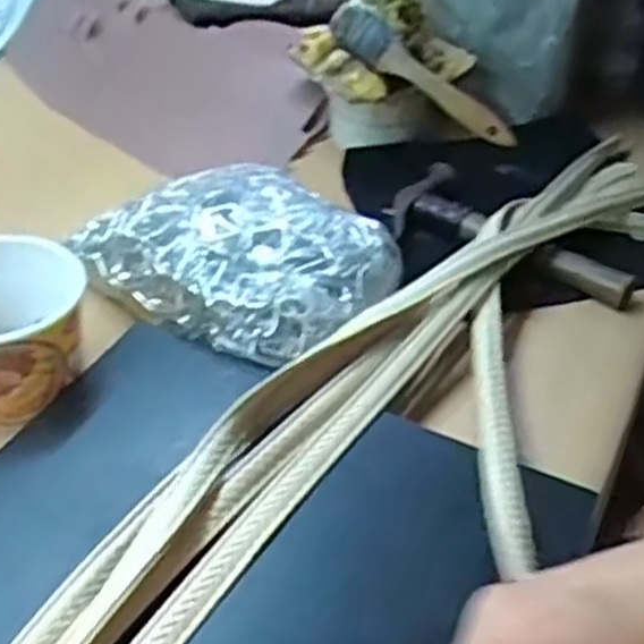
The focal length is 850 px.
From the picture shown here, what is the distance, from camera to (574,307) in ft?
2.006

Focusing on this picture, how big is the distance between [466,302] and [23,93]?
1.575ft

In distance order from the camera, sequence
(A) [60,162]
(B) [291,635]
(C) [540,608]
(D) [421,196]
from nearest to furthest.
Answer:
(C) [540,608] < (B) [291,635] < (D) [421,196] < (A) [60,162]

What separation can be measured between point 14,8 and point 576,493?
2.443 feet

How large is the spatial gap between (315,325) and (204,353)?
0.230ft

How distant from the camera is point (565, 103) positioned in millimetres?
828

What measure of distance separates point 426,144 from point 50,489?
444 mm

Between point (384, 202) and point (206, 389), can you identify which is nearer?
point (206, 389)

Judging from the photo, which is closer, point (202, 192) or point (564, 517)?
point (564, 517)

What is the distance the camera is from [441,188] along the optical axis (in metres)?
0.691

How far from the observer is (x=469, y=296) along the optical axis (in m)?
0.542

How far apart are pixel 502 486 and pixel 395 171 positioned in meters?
0.354

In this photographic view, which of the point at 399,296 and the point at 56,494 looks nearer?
the point at 56,494

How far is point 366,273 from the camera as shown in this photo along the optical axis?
54.7cm

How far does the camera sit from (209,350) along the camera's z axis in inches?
20.69

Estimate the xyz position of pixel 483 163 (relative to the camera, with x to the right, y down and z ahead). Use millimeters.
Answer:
(140, -136, 737)

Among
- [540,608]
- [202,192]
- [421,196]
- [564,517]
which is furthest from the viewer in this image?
[421,196]

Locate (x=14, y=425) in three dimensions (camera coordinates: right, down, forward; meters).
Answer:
(-0.175, 0.059, 0.491)

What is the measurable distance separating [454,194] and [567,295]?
5.77 inches

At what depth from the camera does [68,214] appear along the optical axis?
786 mm

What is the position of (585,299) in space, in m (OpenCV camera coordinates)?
(0.191, -0.016, 0.610)

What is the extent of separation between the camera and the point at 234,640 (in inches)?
14.87

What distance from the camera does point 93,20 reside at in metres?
0.842
